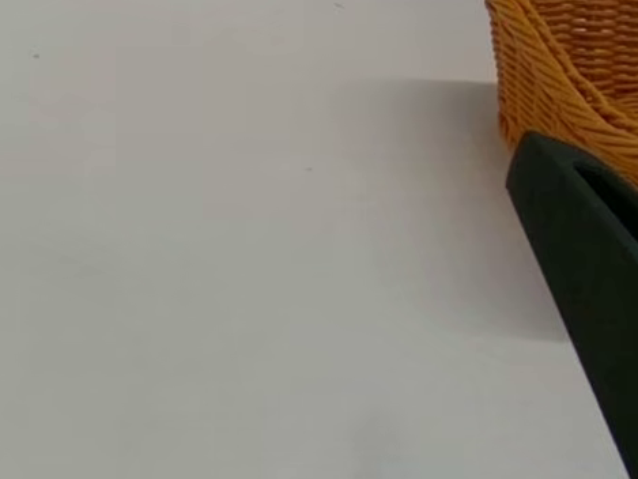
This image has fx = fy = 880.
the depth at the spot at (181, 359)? Seen from the camera, the spot at (181, 359) lies at a depth of 351 mm.
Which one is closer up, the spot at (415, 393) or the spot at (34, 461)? Between the spot at (415, 393) and the spot at (34, 461), the one that comes first in depth is the spot at (34, 461).
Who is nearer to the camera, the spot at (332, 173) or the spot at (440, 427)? In the depth comparison of the spot at (332, 173) and the spot at (440, 427), the closer one is the spot at (440, 427).
